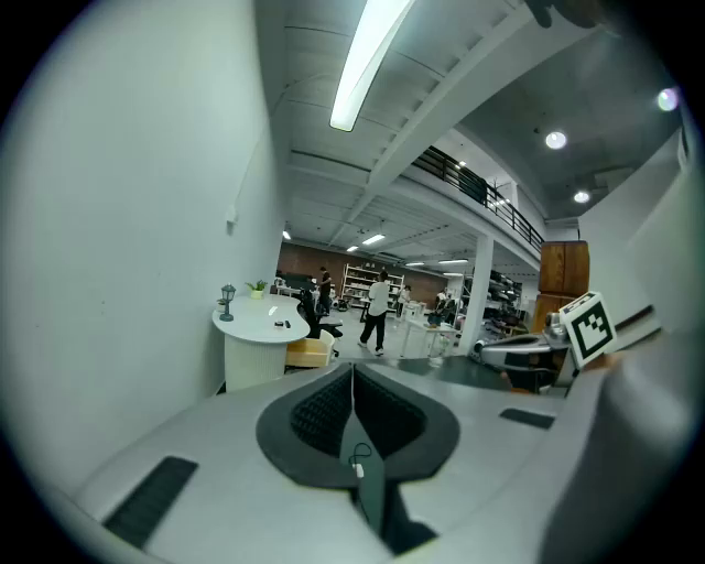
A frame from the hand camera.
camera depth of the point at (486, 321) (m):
2.9
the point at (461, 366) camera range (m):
2.3
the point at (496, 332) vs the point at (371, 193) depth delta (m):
0.6
